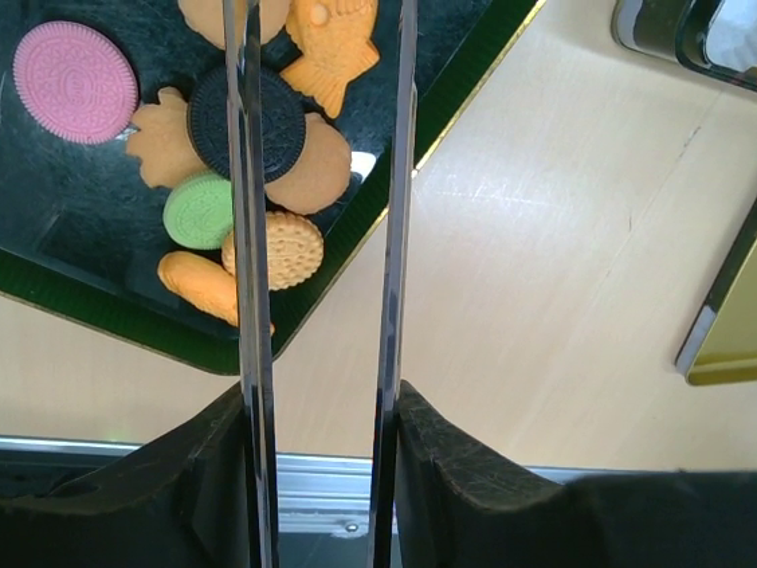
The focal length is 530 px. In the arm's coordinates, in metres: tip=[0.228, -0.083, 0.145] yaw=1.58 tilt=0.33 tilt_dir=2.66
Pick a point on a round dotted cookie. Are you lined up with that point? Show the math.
Round dotted cookie: pixel (295, 242)
Going straight down, the gripper lands at: (294, 230)
Error right in the image ≈ 0.000 m
Error up in the image ≈ -0.007 m
Image right, in the arm's axes = (cos(yaw), sin(yaw)) = (cos(1.58), sin(1.58)) = (-0.009, 1.000)
Image up, in the arm's axes = (-sin(yaw), cos(yaw)) = (-1.000, -0.009)
Move = error right × image right + error up × image up = 0.000 × (-0.009, 1.000) + (-0.007) × (-1.000, -0.009) = (0.007, 0.000) m
Target = tip + move = (0.228, -0.083) + (0.007, 0.000) = (0.235, -0.083) m
Distance to move = √(0.007² + 0.000²) = 0.007 m
Lined up (within 0.02 m)? 0.007 < 0.02, so yes
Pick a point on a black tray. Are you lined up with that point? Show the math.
Black tray: pixel (57, 228)
Going straight down, the gripper lands at: (294, 230)
Error right in the image ≈ -0.110 m
Error up in the image ≈ 0.000 m
Image right, in the arm's axes = (cos(yaw), sin(yaw)) = (cos(1.58), sin(1.58)) = (-0.009, 1.000)
Image up, in the arm's axes = (-sin(yaw), cos(yaw)) = (-1.000, -0.009)
Move = error right × image right + error up × image up = -0.110 × (-0.009, 1.000) + 0.000 × (-1.000, -0.009) = (0.001, -0.110) m
Target = tip + move = (0.228, -0.083) + (0.001, -0.110) = (0.229, -0.193) m
Distance to move = √(0.001² + (-0.110)²) = 0.110 m
Lined up (within 0.02 m)? 0.110 ≥ 0.02, so no
